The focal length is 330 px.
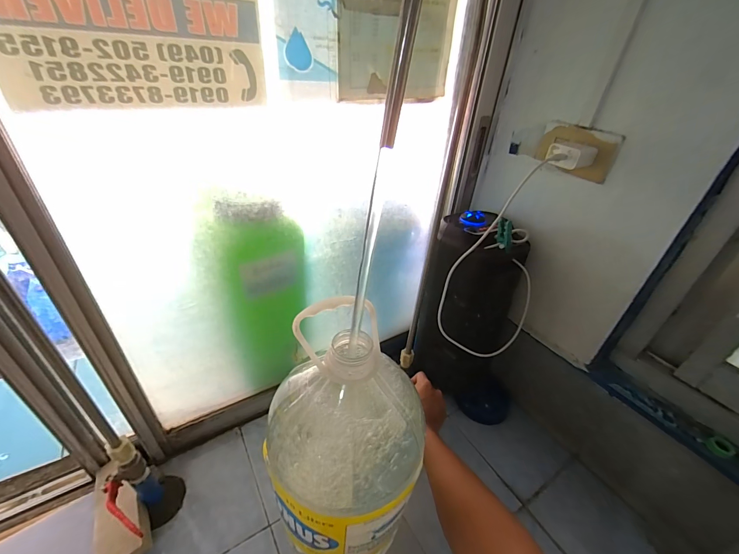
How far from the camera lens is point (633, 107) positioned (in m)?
0.445

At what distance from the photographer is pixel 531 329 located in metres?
0.676

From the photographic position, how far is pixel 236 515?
55.7cm

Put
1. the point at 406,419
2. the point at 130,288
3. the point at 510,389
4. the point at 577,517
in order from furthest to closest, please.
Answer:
the point at 510,389, the point at 577,517, the point at 130,288, the point at 406,419

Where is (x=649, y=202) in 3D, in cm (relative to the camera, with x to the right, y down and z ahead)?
(39.6, -10.5, 46.3)

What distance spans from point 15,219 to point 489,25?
0.668 meters

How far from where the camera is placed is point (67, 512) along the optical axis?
0.539 meters

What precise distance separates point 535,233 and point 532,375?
309 millimetres

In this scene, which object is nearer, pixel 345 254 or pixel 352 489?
pixel 352 489

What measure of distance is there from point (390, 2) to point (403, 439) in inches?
21.73

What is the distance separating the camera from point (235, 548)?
0.520m

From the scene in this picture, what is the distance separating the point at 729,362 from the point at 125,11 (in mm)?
890

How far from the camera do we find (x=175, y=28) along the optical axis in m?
0.360

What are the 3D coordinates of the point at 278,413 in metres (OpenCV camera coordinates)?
(-0.099, 0.149, 0.358)

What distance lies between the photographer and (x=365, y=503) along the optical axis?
1.095 feet

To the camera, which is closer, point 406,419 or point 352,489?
point 352,489

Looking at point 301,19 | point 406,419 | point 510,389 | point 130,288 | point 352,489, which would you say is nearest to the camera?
point 352,489

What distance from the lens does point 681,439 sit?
50.6 cm

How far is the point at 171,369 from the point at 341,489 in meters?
0.382

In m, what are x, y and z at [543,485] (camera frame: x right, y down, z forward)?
(0.331, 0.395, 0.622)

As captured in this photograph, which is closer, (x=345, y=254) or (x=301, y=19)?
(x=301, y=19)

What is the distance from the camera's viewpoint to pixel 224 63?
398mm

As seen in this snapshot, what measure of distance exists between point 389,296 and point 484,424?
349mm
